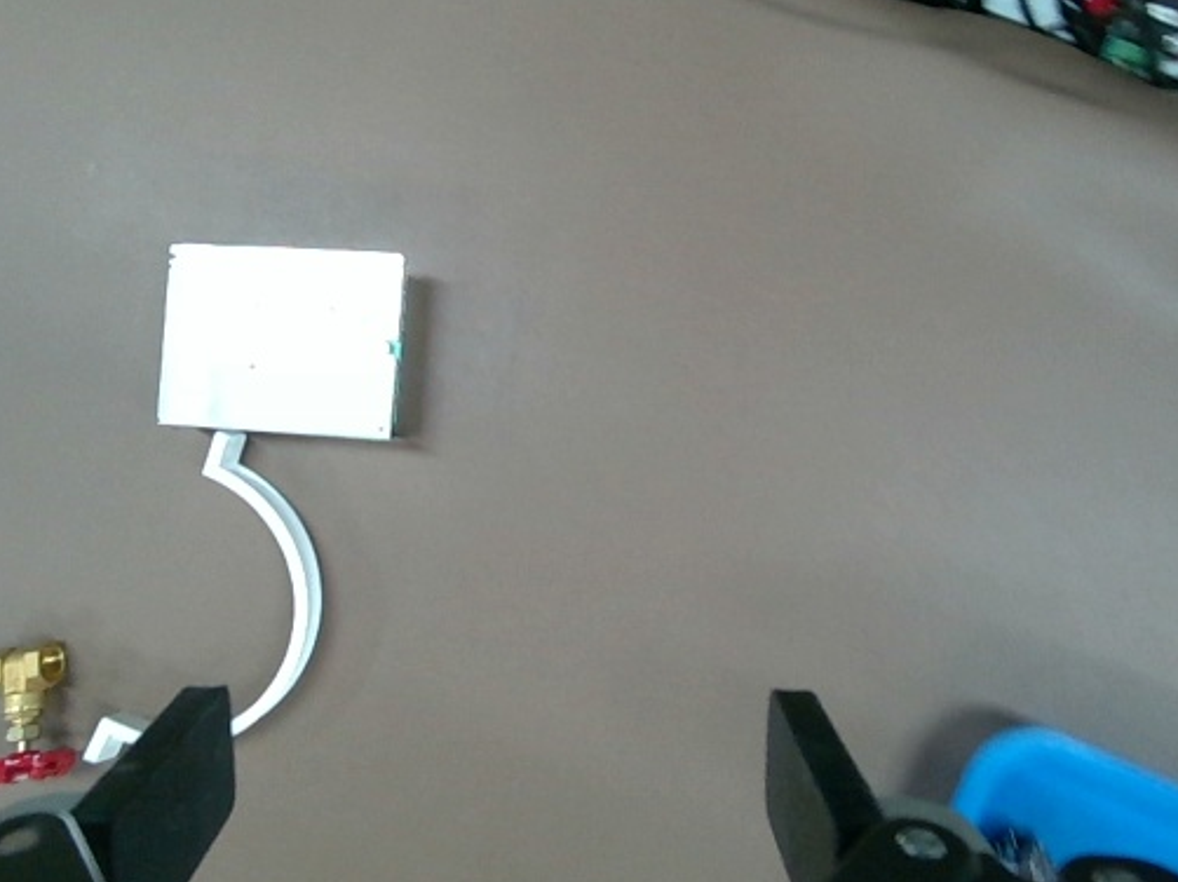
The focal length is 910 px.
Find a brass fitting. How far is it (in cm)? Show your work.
Pixel: (19, 676)
Edge pixels: (23, 651), (36, 736)
Span in the image = √((36 - 23)² + (736 - 651)²) = 86 px
True span ≈ 4.8 cm
Depth = focal length × true span / span in the image = 910 × 4.8 / 86 = 50.8 cm
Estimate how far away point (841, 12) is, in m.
0.504
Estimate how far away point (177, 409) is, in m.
0.487
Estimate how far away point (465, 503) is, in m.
0.510
